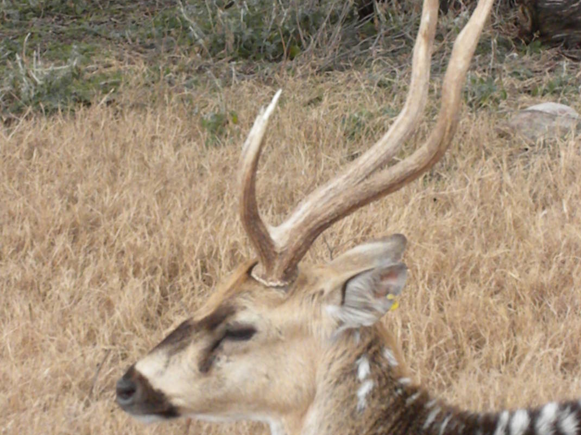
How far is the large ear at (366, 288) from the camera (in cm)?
423.0
